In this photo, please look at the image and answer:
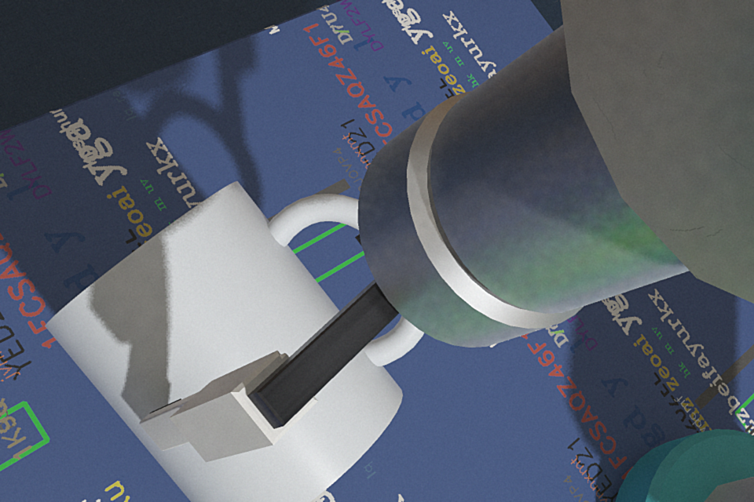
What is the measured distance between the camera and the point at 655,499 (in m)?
0.444

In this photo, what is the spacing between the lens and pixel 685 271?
0.164 metres

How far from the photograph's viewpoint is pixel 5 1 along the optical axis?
137.5 cm

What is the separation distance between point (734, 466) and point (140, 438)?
1.041ft

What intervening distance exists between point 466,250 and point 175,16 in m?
1.405

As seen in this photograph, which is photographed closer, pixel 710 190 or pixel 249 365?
pixel 710 190

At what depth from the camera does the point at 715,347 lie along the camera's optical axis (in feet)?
1.778

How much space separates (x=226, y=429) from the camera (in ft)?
0.666

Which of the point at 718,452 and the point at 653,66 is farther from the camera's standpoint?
the point at 718,452

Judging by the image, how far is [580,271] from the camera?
0.167 m

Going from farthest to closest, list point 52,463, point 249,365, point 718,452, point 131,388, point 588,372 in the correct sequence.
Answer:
1. point 588,372
2. point 718,452
3. point 52,463
4. point 131,388
5. point 249,365

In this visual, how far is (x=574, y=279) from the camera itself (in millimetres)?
170

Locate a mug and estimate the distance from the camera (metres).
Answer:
(223,322), 0.286 metres

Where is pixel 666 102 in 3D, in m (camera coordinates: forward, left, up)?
(0.120, -0.039, 0.020)

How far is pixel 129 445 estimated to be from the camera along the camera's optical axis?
1.287 ft

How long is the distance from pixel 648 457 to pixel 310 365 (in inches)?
13.29

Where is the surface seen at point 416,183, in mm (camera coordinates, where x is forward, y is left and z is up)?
(188, -8, 14)

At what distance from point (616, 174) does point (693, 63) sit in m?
0.021
